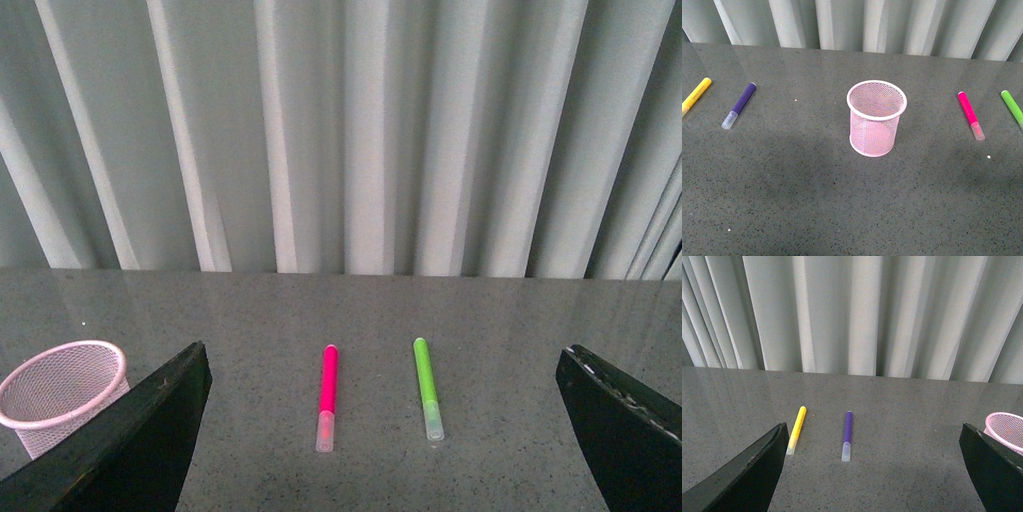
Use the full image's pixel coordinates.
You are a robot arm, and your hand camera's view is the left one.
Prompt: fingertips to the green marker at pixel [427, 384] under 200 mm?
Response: Nope.

